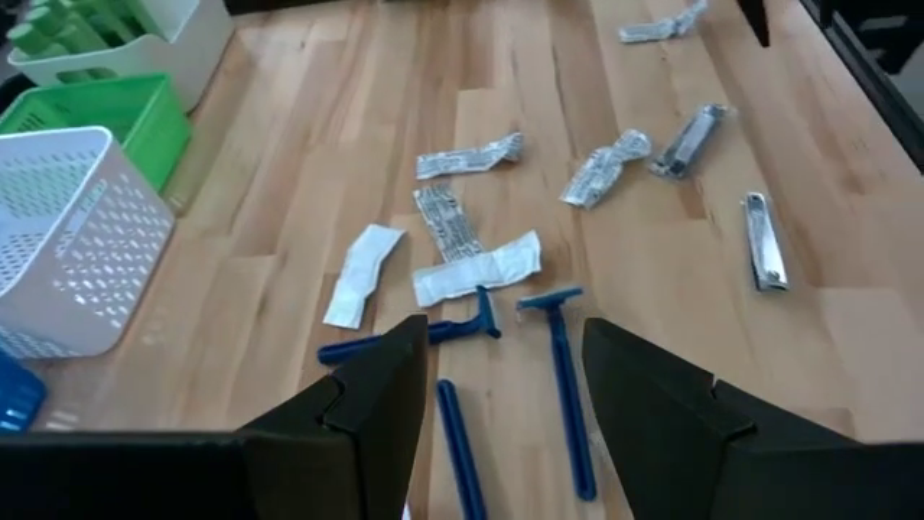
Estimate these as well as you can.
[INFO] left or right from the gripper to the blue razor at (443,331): left
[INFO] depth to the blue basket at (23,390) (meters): 0.29
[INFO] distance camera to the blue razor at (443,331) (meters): 0.28
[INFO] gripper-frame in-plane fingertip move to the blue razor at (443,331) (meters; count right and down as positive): -0.02, 0.08
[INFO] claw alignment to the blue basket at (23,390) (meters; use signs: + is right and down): -0.29, 0.12
